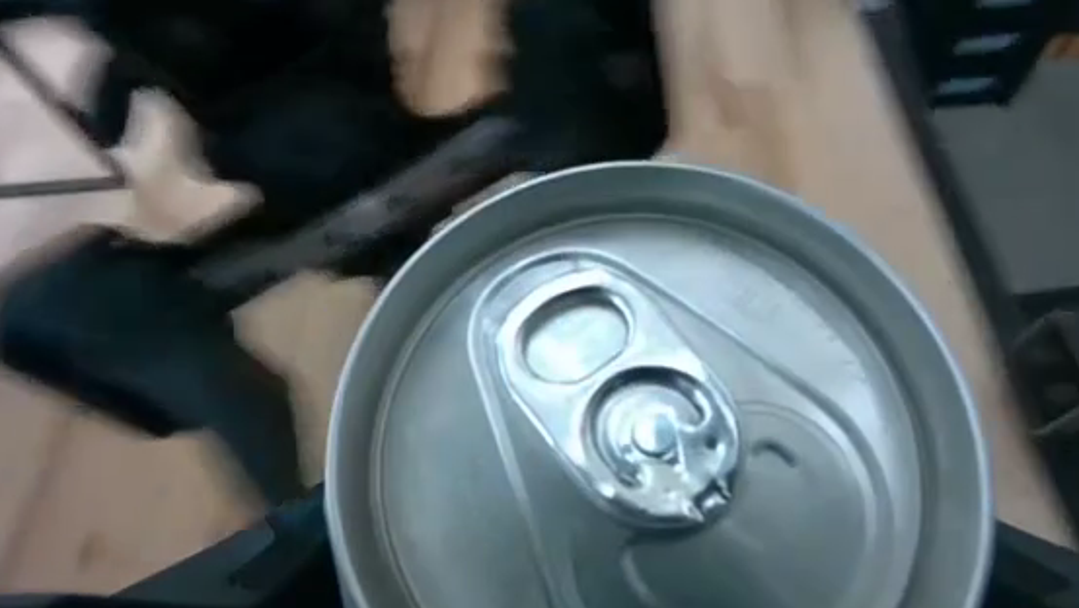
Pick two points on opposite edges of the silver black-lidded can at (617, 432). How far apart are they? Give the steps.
Actual size ~ 7.3 cm
Edge pixels: (330, 432), (978, 432)
Size in pixels = 978 - 330 = 648 px
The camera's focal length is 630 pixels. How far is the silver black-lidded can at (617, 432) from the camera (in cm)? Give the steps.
Distance = focal length * actual size / size in pixels = 630 * 7.3 / 648 = 7.1 cm
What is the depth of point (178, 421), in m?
0.152
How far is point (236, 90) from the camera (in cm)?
15.4
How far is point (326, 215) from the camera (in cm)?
16.7
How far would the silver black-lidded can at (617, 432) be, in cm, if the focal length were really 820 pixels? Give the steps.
Distance = focal length * actual size / size in pixels = 820 * 7.3 / 648 = 9.2 cm
